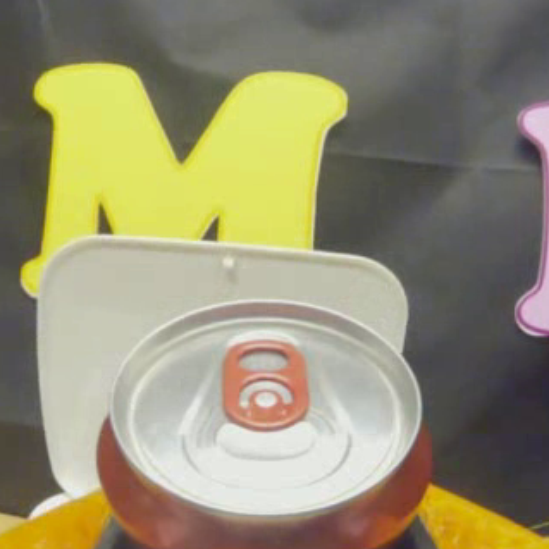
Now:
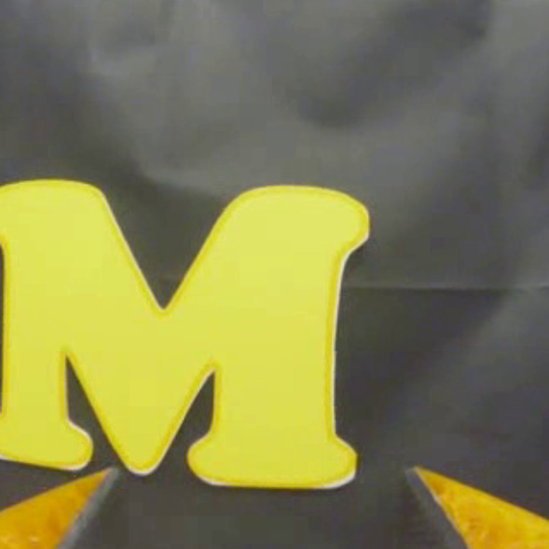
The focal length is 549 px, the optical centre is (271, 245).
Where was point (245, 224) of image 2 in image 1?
[249, 99]
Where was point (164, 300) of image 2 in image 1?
[182, 157]
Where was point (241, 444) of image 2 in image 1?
hidden
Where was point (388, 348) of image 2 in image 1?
[357, 205]
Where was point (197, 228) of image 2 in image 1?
[210, 102]
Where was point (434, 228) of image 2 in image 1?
[402, 113]
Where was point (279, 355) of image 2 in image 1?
[270, 205]
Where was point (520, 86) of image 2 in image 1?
[482, 10]
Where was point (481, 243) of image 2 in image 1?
[437, 128]
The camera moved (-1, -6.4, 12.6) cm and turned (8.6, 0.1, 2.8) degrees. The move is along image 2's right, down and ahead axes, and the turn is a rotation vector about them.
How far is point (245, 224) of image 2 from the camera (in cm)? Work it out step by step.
Same point in image 1: (249, 99)
Lens distortion: too large to triangulate
Depth by eye ≈ 45.8 cm
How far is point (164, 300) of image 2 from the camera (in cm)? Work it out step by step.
Same point in image 1: (182, 157)
Lens distortion: too large to triangulate
Depth by eye ≈ 44.9 cm
